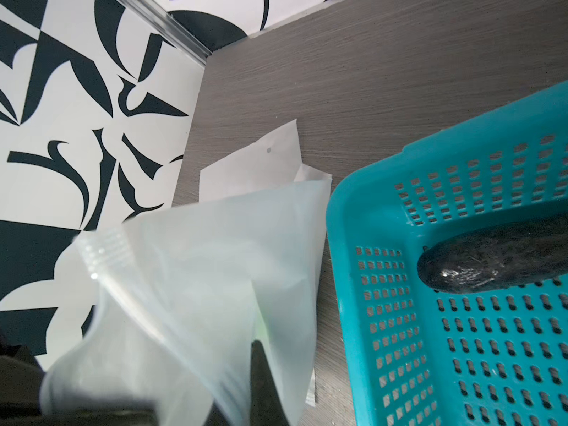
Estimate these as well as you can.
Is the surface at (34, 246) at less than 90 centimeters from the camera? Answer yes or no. Yes
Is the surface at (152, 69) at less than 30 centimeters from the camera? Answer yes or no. No
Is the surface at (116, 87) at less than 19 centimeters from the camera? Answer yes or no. No
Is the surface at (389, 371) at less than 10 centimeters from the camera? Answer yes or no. No
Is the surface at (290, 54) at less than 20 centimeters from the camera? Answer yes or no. No
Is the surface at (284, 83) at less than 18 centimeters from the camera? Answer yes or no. No
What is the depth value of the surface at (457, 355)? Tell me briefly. The surface at (457, 355) has a depth from the camera of 21.9 centimeters.
